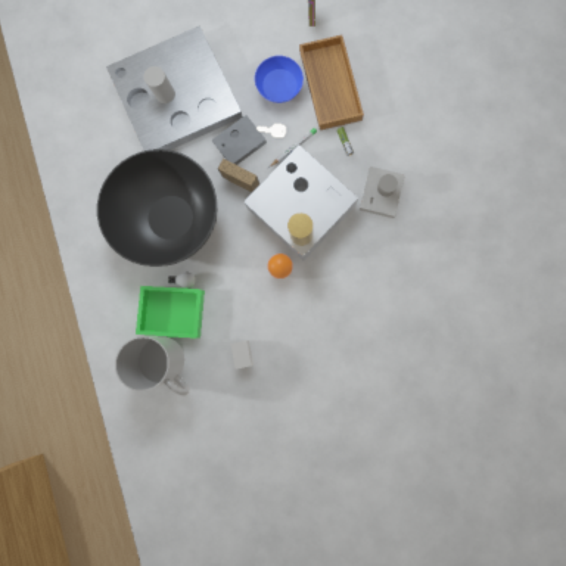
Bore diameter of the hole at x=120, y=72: 2 cm
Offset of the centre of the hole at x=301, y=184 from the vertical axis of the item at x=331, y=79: 21 cm
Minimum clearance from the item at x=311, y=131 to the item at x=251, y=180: 3 cm
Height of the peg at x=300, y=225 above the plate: 6 cm
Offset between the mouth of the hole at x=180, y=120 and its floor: 1 cm
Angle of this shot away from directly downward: 7 degrees
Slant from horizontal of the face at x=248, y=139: 1 degree
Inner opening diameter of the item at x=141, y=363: 8 cm
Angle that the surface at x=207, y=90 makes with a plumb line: 89 degrees
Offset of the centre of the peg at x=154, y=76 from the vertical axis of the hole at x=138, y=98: 5 cm
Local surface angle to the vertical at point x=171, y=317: 90 degrees
